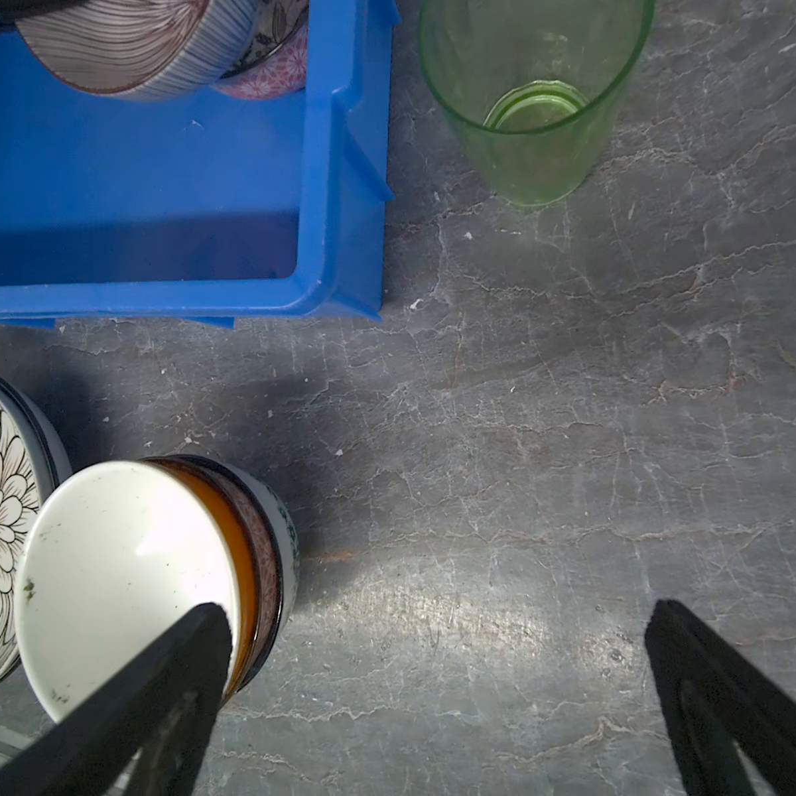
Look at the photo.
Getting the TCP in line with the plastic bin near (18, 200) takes 314 mm left and 49 mm up.
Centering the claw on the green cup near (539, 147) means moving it 40 mm right and 85 mm up.
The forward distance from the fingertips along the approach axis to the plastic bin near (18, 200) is 301 mm.
